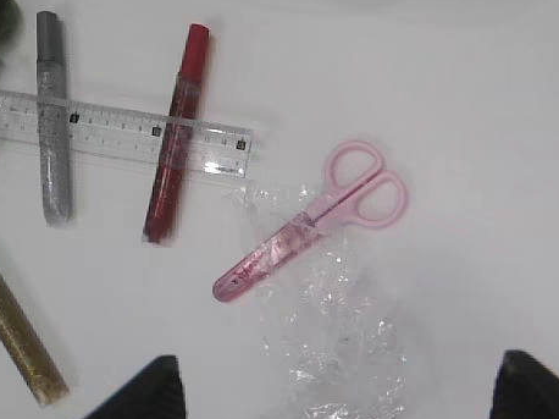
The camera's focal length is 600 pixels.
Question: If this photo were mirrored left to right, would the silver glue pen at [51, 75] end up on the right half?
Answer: yes

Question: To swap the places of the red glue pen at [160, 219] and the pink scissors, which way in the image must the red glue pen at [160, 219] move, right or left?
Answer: right

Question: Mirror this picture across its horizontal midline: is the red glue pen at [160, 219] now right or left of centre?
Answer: left

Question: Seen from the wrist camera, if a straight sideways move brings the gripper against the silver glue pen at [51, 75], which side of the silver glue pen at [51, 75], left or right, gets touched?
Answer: right

